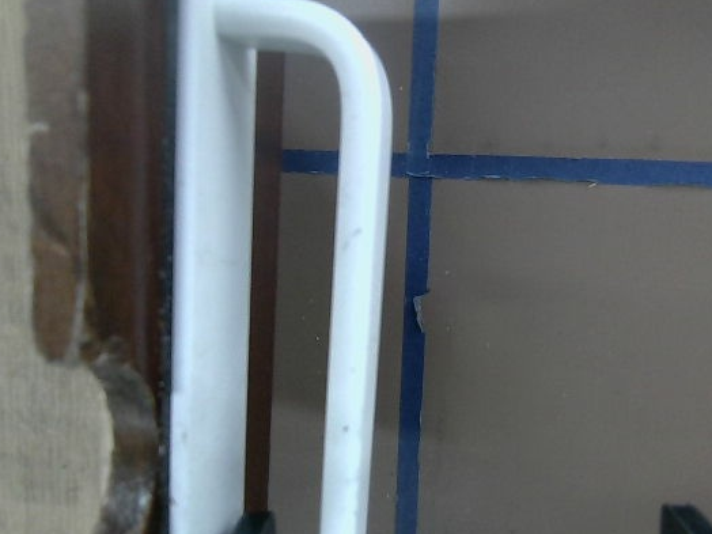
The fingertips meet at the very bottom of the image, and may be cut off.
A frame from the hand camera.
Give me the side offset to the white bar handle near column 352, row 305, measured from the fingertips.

left 0.023 m

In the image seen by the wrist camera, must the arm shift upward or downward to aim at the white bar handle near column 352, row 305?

up

